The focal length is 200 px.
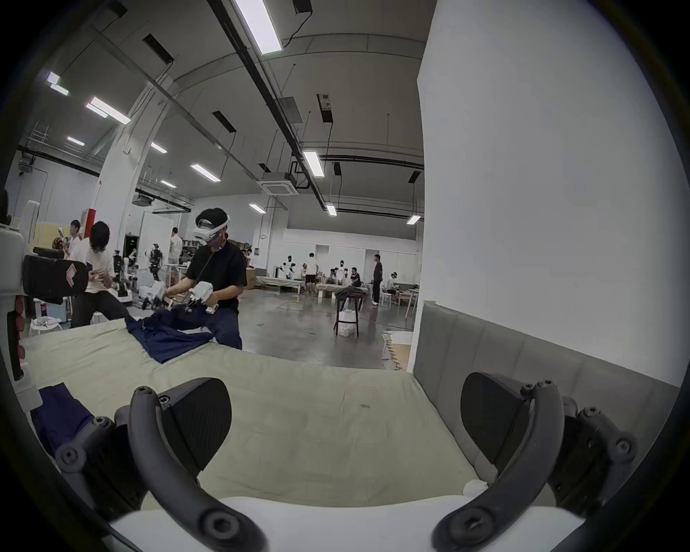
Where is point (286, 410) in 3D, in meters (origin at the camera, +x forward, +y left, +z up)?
(0.569, 0.194, -0.445)

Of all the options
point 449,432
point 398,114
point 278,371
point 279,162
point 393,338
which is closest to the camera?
point 449,432

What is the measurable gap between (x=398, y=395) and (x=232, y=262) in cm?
132.2

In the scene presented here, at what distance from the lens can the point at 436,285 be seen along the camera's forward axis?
1.103 m

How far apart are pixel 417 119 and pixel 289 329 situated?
6.046 m

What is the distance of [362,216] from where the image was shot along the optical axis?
927.6cm

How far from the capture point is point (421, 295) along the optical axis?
1.375 m

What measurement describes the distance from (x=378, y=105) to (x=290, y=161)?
4.284 metres

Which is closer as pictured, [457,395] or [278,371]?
[457,395]

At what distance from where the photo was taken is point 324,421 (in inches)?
21.30

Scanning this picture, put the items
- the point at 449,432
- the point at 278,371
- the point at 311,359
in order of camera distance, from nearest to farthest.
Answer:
the point at 449,432, the point at 278,371, the point at 311,359

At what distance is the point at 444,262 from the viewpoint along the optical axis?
103.3 centimetres

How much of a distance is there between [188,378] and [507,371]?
1.026m

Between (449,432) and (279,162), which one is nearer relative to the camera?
(449,432)

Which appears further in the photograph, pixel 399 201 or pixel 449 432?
pixel 399 201

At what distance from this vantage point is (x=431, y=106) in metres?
1.132

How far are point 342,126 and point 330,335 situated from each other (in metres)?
5.784

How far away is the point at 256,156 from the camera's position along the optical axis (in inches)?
267.34

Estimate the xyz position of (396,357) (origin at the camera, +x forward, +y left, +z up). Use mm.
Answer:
(2310, -624, -981)

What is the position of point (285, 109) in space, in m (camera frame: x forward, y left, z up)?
(4.347, 1.669, 4.699)

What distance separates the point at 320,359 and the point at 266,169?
8.601 meters

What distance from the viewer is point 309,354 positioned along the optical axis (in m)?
2.270

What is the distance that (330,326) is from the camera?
3.663m
